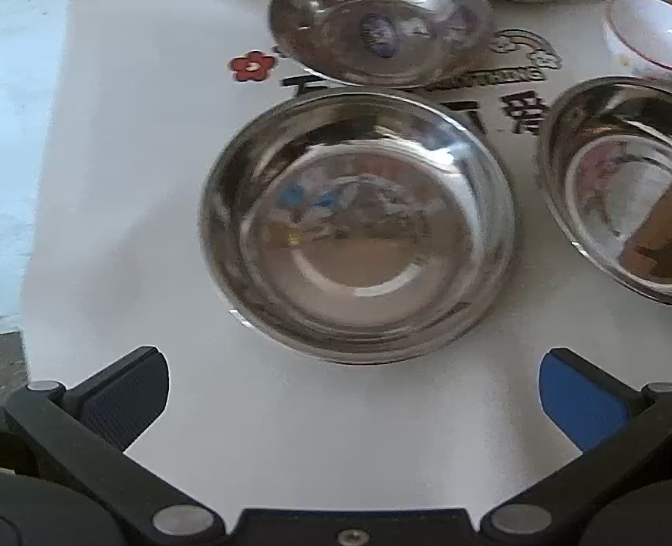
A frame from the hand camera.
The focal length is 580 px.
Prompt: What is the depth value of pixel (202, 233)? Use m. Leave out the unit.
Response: 0.285

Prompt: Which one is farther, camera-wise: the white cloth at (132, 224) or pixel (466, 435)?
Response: white cloth at (132, 224)

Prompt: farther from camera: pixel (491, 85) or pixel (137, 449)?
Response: pixel (491, 85)

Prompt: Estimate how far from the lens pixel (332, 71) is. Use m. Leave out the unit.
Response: 0.355

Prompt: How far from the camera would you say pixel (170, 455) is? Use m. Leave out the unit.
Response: 0.264

